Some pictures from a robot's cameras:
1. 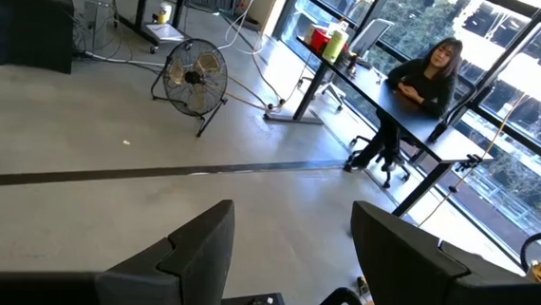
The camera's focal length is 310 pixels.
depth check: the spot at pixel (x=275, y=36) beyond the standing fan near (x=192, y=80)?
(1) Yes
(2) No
1
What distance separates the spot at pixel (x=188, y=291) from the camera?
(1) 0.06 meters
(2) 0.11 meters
1
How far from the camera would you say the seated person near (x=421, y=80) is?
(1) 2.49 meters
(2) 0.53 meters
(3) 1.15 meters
1
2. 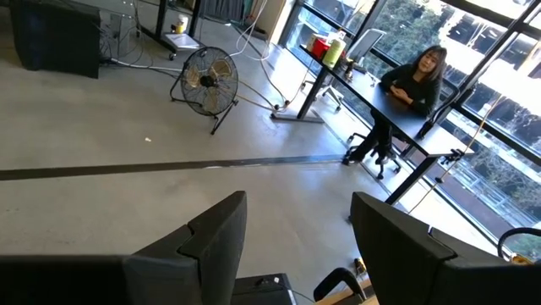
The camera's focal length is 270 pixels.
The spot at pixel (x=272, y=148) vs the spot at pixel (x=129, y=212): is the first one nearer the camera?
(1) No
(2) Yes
1
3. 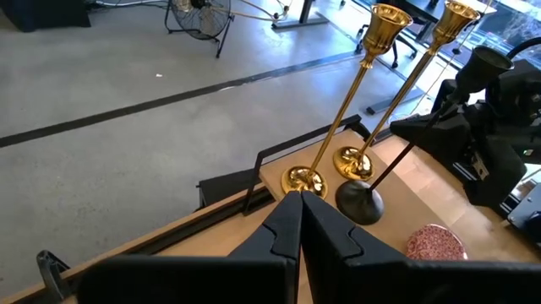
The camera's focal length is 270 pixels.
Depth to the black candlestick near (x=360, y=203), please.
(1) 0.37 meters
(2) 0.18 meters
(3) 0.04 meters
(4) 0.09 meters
1
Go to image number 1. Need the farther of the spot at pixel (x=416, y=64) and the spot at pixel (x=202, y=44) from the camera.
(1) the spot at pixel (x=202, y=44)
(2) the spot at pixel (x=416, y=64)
2
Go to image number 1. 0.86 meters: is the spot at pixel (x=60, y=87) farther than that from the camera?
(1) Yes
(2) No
1
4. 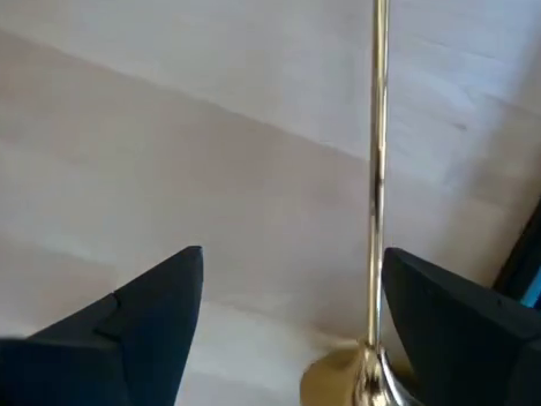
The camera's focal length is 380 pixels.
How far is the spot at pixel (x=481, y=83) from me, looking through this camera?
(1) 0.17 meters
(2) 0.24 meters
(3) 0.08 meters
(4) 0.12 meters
1
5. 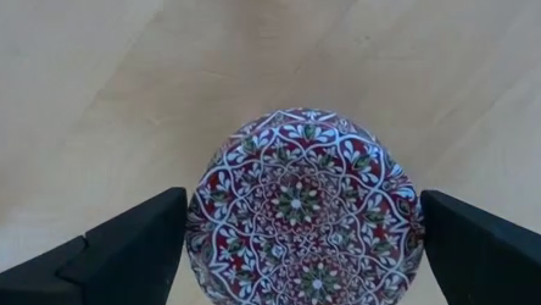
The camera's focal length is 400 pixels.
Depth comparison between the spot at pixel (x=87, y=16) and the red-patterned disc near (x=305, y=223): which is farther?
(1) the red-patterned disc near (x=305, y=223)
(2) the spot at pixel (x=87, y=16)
2
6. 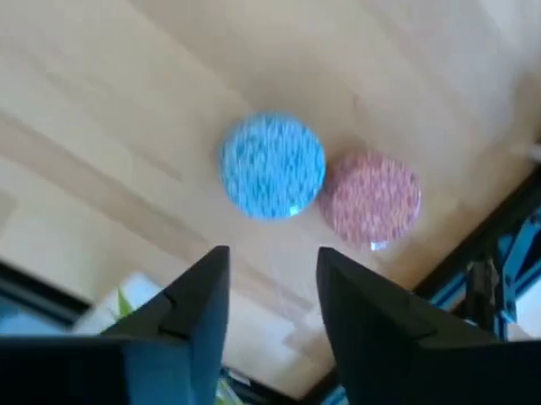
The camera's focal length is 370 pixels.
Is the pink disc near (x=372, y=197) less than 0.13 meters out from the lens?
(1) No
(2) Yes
1
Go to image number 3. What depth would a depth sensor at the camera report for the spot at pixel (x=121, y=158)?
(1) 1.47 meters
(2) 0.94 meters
1
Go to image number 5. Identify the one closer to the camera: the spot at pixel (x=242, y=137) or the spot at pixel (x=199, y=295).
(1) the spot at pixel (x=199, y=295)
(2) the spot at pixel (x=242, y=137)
2
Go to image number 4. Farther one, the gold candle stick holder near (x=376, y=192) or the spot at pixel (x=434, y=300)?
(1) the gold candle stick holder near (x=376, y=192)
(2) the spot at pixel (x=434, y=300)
1
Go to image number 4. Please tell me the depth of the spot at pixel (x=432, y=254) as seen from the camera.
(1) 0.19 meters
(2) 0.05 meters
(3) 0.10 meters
1
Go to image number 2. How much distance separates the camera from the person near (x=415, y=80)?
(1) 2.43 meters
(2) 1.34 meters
1
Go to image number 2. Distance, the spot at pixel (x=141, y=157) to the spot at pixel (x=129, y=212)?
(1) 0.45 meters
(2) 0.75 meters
1
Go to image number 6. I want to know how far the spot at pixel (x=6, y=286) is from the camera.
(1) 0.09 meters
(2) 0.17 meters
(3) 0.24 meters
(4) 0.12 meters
3
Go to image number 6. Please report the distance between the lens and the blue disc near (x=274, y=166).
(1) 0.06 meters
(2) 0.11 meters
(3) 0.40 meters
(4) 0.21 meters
4
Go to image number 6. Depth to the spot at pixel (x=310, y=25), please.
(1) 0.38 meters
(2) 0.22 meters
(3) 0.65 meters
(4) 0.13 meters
2
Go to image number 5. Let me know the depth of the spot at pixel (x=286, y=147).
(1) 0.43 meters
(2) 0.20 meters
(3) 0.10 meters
3
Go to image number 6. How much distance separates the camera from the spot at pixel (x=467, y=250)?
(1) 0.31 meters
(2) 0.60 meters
1
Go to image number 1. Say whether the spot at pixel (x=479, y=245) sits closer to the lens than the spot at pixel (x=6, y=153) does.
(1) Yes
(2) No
2
